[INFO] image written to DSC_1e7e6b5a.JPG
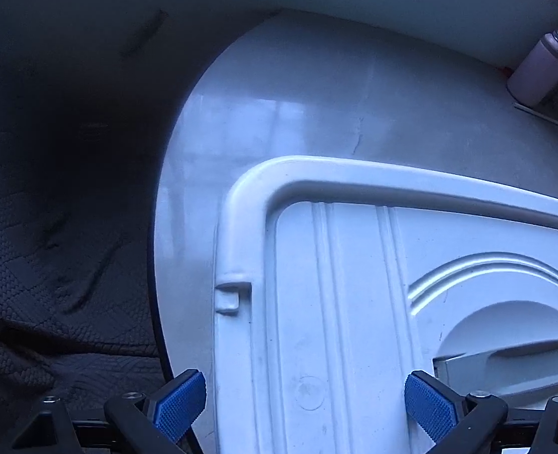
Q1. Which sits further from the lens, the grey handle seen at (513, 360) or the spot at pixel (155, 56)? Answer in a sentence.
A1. It would be the spot at pixel (155, 56).

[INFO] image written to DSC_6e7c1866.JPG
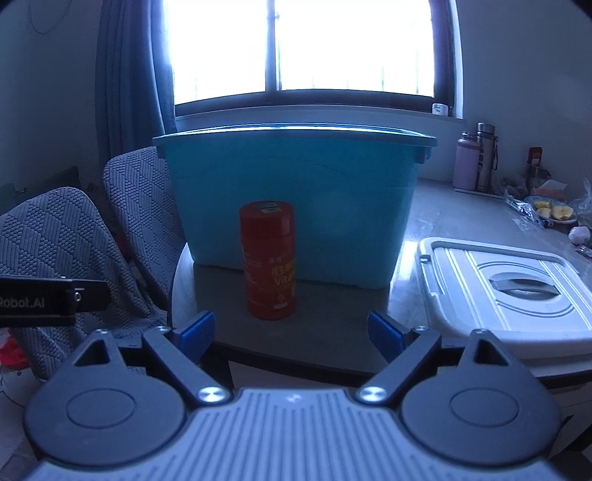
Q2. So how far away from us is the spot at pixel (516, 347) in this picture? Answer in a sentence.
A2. Its depth is about 7.5 in.

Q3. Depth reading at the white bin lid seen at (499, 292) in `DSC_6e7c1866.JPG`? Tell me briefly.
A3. 10.7 in or so.

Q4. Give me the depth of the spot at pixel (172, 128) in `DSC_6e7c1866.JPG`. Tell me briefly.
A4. Close to 40.7 in.

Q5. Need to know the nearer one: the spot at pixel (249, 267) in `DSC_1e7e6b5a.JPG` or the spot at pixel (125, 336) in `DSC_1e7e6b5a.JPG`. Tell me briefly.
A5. Closer: the spot at pixel (249, 267) in `DSC_1e7e6b5a.JPG`

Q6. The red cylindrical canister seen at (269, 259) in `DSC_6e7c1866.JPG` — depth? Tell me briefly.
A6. About 9.5 in from the camera.

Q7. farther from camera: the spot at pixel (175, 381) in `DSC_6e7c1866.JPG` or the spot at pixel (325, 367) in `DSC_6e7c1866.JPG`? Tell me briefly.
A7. Looks like the spot at pixel (325, 367) in `DSC_6e7c1866.JPG`.

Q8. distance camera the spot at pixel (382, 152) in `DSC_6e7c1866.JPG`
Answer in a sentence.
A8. The depth is 8.9 in.

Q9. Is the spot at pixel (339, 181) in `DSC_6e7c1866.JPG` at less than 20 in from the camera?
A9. yes

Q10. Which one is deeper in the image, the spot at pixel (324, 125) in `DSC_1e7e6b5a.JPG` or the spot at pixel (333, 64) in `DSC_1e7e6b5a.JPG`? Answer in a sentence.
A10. My answer is the spot at pixel (333, 64) in `DSC_1e7e6b5a.JPG`.

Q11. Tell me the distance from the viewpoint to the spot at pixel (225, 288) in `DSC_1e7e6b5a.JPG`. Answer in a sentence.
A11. The depth is 6.1 in.

